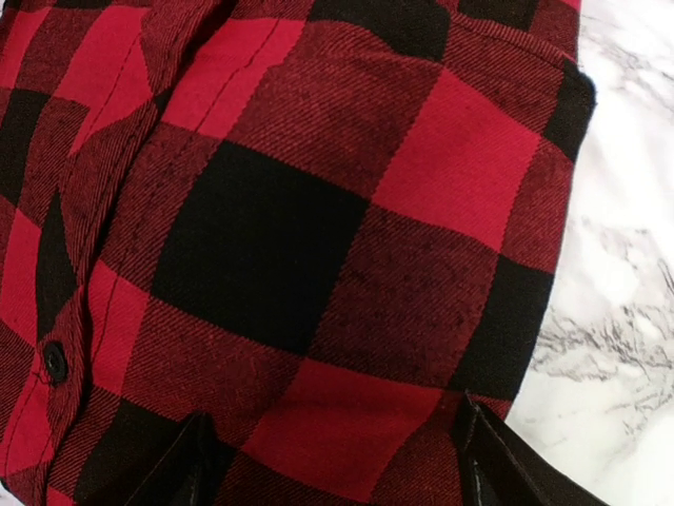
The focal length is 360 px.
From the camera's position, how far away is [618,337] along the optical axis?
10.2 centimetres

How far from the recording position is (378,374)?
3.88 inches

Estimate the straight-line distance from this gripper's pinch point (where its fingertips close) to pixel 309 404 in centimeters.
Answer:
1.1

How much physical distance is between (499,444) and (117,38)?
19.9 cm

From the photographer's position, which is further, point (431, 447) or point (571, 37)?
point (571, 37)

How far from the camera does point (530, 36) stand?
0.370 ft

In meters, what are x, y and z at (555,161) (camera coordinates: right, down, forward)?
(0.082, -0.032, 0.110)

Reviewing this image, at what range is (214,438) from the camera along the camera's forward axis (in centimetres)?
9.0

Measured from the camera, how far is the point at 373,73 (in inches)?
4.09

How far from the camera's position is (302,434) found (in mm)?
96

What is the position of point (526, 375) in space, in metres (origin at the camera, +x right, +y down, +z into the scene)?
(0.065, 0.041, 0.102)

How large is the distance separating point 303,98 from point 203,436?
0.323ft

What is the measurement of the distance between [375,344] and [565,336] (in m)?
0.07

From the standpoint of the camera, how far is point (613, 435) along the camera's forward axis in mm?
95

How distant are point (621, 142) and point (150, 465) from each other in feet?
0.64

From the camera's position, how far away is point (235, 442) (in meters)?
0.09

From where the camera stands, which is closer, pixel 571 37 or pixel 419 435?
pixel 419 435

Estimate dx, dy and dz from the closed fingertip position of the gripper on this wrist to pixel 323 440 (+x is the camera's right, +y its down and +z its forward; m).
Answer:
(-0.002, 0.003, 0.003)

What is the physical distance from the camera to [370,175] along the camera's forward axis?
0.10 metres

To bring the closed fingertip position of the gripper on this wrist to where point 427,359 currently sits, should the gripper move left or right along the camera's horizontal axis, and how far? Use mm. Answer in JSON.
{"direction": "right", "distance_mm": 27}

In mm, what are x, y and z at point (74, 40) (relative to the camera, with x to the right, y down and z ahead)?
(-125, -103, 127)

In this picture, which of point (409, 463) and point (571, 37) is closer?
point (409, 463)

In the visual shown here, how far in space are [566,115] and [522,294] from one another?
0.07 metres

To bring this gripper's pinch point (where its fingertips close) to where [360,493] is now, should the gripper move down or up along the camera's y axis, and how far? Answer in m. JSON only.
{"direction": "down", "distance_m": 0.021}

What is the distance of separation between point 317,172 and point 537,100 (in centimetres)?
8.8
